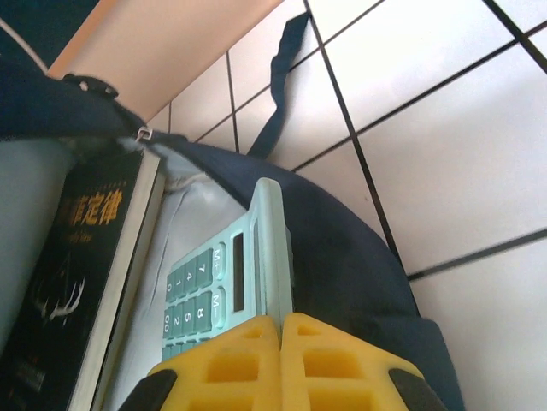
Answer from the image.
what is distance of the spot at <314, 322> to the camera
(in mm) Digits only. 84
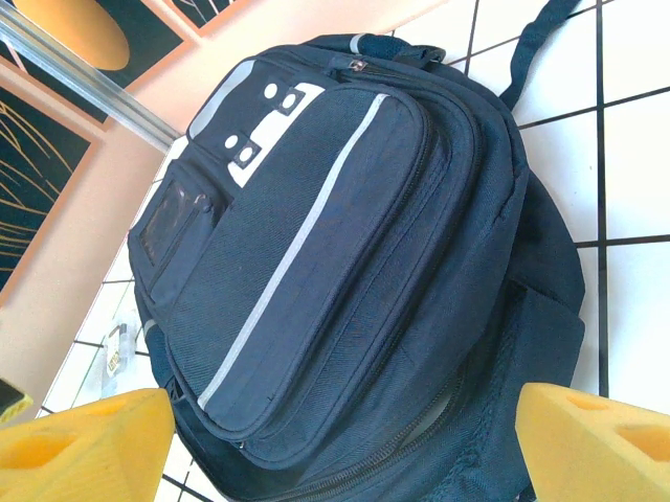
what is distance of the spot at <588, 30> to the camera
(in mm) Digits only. 297
